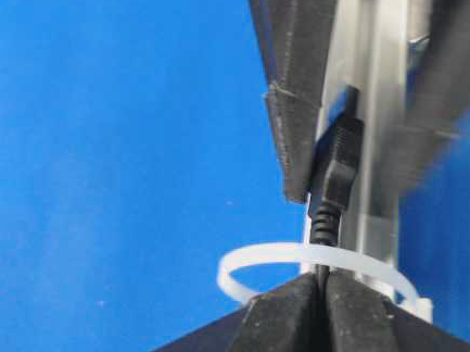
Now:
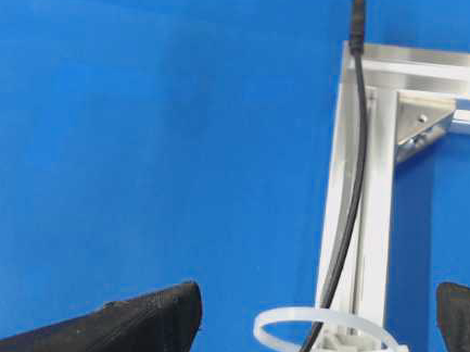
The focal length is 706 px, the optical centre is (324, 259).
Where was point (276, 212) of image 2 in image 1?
[253, 138]
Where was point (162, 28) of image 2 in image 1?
out of view
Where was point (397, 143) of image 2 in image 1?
[408, 43]
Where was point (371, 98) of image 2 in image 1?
out of view
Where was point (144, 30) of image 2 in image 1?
out of view
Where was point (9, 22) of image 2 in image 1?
out of view
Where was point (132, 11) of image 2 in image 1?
out of view
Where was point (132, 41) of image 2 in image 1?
out of view
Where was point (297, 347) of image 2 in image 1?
hidden
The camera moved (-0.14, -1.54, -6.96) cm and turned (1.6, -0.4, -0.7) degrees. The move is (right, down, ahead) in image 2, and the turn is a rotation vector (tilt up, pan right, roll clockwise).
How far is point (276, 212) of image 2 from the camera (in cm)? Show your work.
Match in image 1: (253, 138)
Lens distortion: small
With the camera's turn undone = (253, 138) rotated by (-1.6, 0.4, 0.7) degrees = (260, 157)
Shift in y = 157 - 212 = -55 px
Pixels from centre = 157 - 259 = -102 px
Depth = (focal length * move down - pixels from centre * move ahead) / shift = (706 * (-1.54) - (-102) * (-6.96)) / (-55) = (-1087.24 - 709.92) / (-55) = -1797.16 / (-55) = 32.7 cm
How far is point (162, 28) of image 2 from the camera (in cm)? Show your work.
Match in image 1: out of view, so can't triangulate
Estimated depth ~ 38.5 cm
